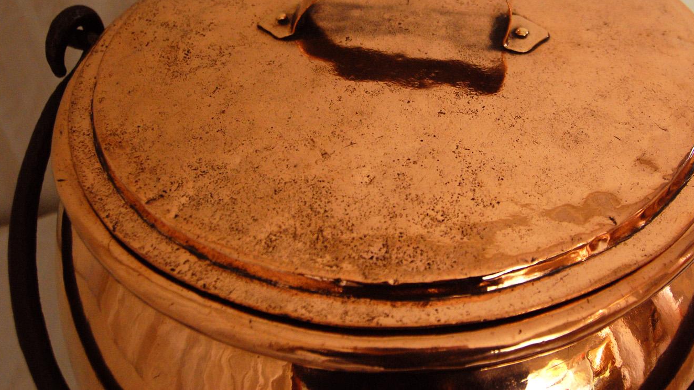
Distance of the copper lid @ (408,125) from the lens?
About 37.2 cm.
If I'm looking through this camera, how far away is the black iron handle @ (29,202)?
About 43.1 cm.
